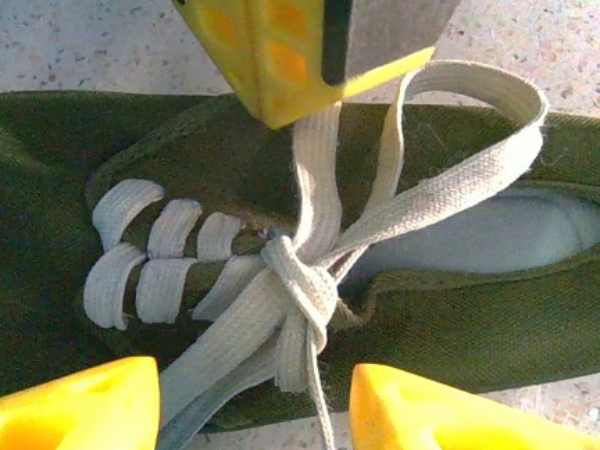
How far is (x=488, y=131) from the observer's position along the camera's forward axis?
150 millimetres

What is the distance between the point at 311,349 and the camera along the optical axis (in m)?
0.11

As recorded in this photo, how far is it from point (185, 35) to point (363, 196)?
108 millimetres

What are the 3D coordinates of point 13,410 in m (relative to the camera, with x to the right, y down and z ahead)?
(-0.038, 0.025, 0.070)

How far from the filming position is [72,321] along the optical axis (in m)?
0.14

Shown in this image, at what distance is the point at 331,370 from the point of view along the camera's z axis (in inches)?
5.66

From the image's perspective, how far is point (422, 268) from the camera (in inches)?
6.22

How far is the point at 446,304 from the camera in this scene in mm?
151

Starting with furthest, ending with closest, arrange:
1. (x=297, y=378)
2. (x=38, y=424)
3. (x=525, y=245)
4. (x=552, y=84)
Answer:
(x=552, y=84) → (x=525, y=245) → (x=297, y=378) → (x=38, y=424)

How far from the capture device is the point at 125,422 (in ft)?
0.24

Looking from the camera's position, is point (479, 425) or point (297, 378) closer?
point (479, 425)

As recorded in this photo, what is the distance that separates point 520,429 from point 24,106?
5.93 inches

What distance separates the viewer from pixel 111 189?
5.13 inches

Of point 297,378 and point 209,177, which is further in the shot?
point 209,177

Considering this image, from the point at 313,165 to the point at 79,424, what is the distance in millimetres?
78

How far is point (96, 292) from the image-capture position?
0.394 feet

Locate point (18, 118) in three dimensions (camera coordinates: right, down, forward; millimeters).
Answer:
(-83, -31, 151)

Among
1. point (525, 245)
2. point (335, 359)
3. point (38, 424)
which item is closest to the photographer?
point (38, 424)

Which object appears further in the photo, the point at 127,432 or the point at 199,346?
the point at 199,346

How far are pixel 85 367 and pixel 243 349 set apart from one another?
5.3 cm

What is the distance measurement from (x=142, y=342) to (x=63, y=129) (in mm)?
67

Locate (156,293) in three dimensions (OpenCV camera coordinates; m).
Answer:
(-0.032, 0.015, 0.118)

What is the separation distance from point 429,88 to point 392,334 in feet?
0.22
